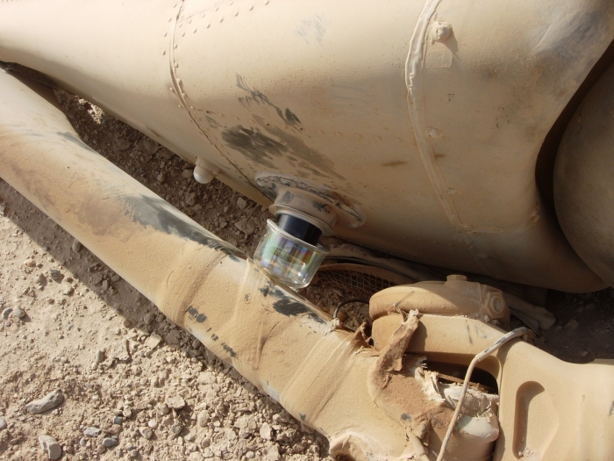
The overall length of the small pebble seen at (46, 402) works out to 5.8 centimeters.
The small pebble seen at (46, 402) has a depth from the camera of 111.6 centimeters.
